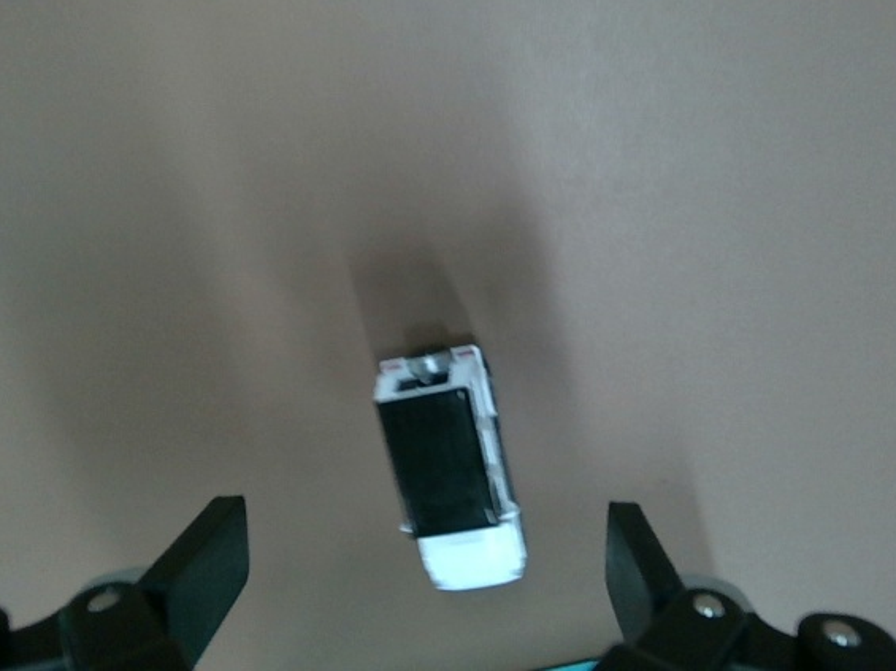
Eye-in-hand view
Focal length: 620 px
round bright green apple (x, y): round bright green apple not visible
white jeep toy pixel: (444, 467)
